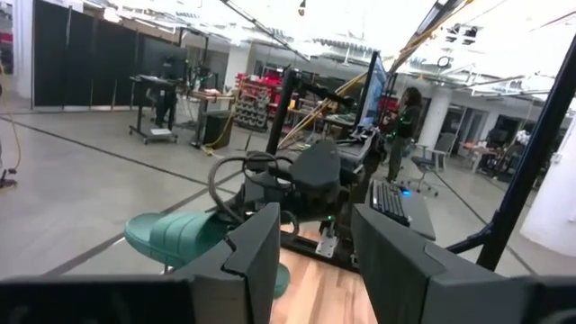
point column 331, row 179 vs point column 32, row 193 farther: point column 32, row 193
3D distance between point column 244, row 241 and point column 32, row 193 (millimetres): 3164
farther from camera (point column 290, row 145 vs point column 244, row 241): point column 290, row 145
